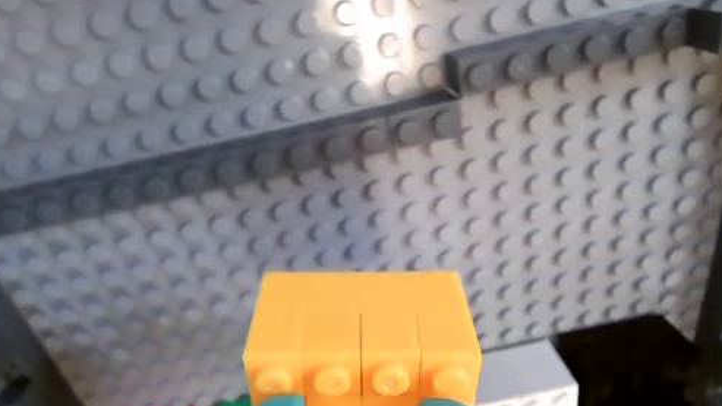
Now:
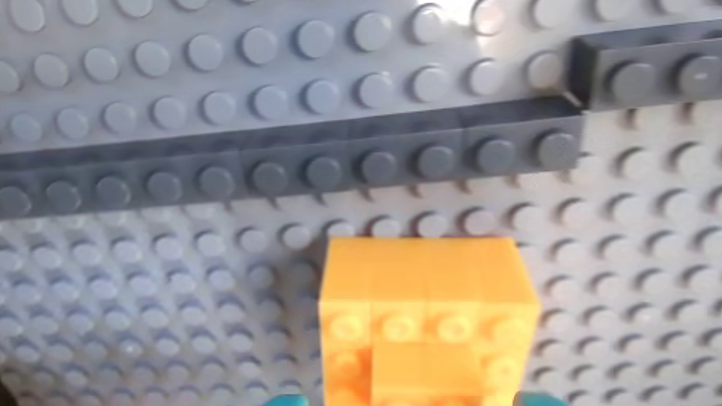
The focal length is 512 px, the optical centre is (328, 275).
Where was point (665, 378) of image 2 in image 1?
[565, 288]
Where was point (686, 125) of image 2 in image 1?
[527, 99]
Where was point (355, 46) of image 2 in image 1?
[307, 73]
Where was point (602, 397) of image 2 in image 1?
[524, 310]
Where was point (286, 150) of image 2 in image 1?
[271, 144]
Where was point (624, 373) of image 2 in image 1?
[535, 287]
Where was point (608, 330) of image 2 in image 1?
[515, 254]
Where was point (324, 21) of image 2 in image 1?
[286, 59]
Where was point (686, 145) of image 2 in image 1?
[532, 113]
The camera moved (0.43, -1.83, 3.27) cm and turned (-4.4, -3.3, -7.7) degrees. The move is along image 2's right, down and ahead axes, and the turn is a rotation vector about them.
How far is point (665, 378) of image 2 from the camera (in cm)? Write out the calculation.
Match in image 1: (565, 288)
Lens distortion: small
Without the rotation = (565, 288) rotated by (4.4, 3.3, 7.7) degrees = (600, 283)
Shift in y = 283 - 378 = -95 px
Pixels from centre = 283 - 275 = 8 px
Depth = (focal length * move down - pixels from centre * move ahead) / shift = (512 * (-1.83) - 8 * 3.27) / (-95) = (-936.96 - 26.16) / (-95) = -963.12 / (-95) = 10.1 cm
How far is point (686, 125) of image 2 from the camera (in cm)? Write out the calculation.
Match in image 1: (527, 99)
Lens distortion: small
Without the rotation = (527, 99) rotated by (4.4, 3.3, 7.7) degrees = (594, 81)
Shift in x = 594 - 686 = -92 px
Pixels from centre = 594 - 328 = 266 px
Depth = (focal length * move right - pixels from centre * move ahead) / shift = (512 * 0.43 - 266 * 3.27) / (-92) = (220.16 - 869.82) / (-92) = -649.66 / (-92) = 7.1 cm
